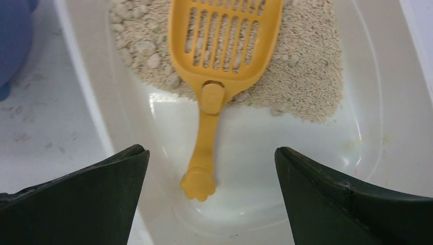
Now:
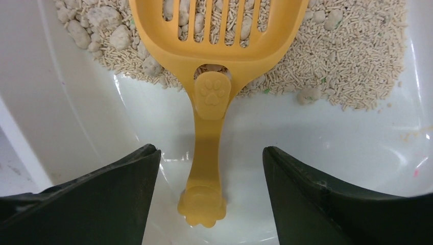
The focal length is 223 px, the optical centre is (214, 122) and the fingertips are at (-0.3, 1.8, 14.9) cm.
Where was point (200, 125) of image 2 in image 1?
[203, 119]
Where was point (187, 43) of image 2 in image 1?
[198, 67]
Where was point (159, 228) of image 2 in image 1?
[164, 197]
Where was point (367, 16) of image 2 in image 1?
[315, 60]
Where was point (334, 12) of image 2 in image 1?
[293, 56]
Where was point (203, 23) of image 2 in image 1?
[210, 56]
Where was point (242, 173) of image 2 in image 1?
[230, 163]
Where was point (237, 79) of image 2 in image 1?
[229, 91]
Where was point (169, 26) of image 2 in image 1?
[187, 56]
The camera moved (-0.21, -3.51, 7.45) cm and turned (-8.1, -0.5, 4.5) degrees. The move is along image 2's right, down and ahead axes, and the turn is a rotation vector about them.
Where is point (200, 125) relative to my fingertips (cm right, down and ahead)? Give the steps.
Match in image 1: (203, 119)
Lens distortion: small
Corrected for the turn = (203, 119) rotated by (8.1, 0.5, -4.5) degrees = (203, 88)
Parallax in y = 88 - 125 = -37 px
Pixels from centre = 88 - 122 = -34 px
Depth = (focal length * move down - pixels from centre * move ahead) / parallax = (223 * (-3.51) - (-34) * 7.45) / (-37) = (-782.73 - (-253.3)) / (-37) = -529.43 / (-37) = 14.3 cm
Right of the camera = (x - centre x) * depth / focal length = (200 - 214) * 14.3 / 223 = -0.9 cm
Down from the camera = (y - centre y) * depth / focal length = (125 - 122) * 14.3 / 223 = 0.2 cm
Offset = (right, down, depth) - fingertips = (-0.9, 0.2, 14.3) - (-0.3, 1.8, 14.9) = (-0.6, -1.6, -0.6) cm
If I closed now, would that point be between the fingertips? maybe
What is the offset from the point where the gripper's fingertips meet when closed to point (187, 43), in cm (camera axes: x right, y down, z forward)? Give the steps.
Match in image 1: (198, 67)
Lens distortion: small
Corrected for the turn = (198, 67) rotated by (8.1, 0.5, -4.5) degrees = (194, 34)
Parallax in y = 34 - 43 = -9 px, too small to triangulate
Estimated depth: about 15.4 cm
Right of the camera = (x - centre x) * depth / focal length = (187 - 214) * 15.4 / 223 = -1.9 cm
Down from the camera = (y - centre y) * depth / focal length = (43 - 122) * 15.4 / 223 = -5.5 cm
Offset = (right, down, depth) - fingertips = (-1.9, -5.5, 15.4) - (-0.3, 1.8, 14.9) = (-1.6, -7.3, 0.5) cm
If I closed now, would that point be between the fingertips? no
